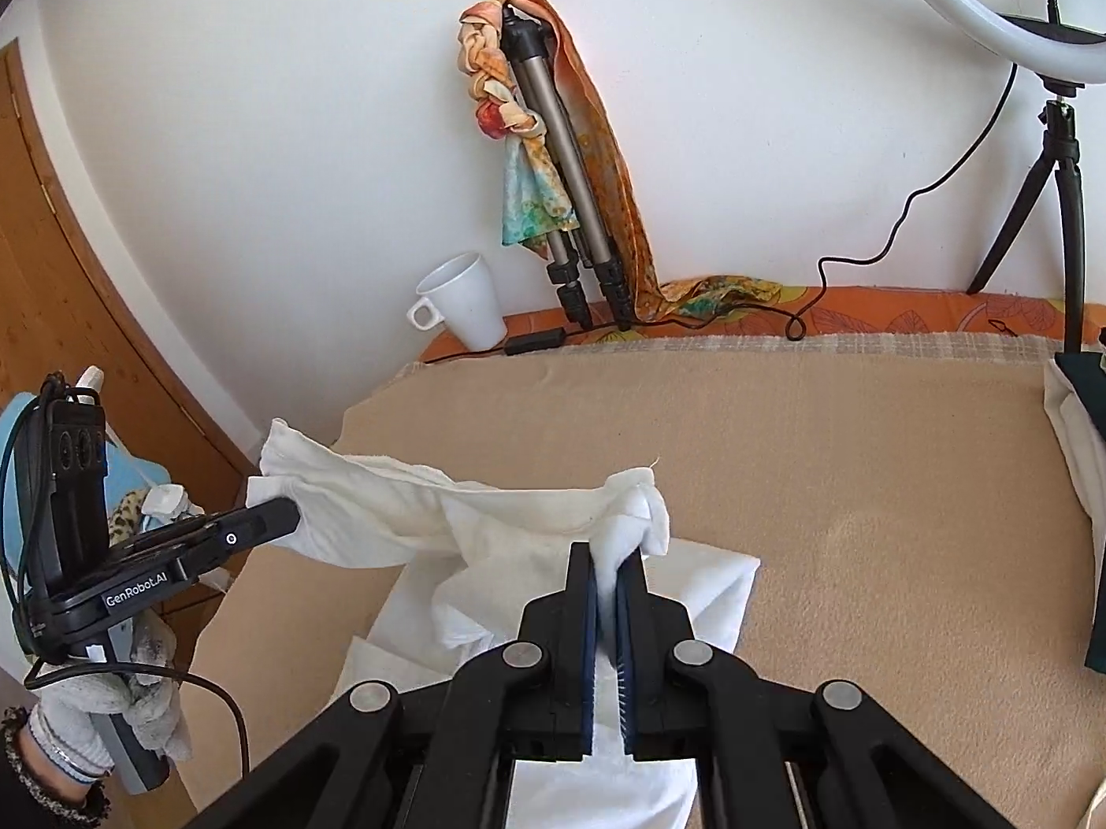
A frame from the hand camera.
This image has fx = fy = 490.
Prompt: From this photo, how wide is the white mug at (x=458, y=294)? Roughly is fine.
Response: approx. 10 cm

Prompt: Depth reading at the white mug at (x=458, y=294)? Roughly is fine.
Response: approx. 48 cm

